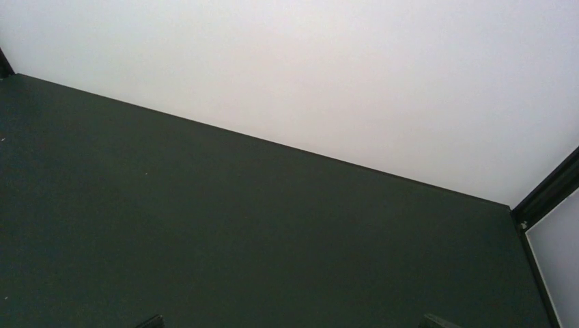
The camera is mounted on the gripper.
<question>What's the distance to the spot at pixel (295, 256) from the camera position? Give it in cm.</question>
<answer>42.4 cm.</answer>
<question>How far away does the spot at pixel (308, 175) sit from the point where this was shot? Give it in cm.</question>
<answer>54.5 cm.</answer>
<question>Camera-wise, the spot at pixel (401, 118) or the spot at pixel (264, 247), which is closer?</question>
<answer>The spot at pixel (264, 247).</answer>
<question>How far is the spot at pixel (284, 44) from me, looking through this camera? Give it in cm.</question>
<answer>47.5 cm.</answer>
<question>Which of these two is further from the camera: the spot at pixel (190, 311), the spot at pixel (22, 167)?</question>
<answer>The spot at pixel (22, 167).</answer>
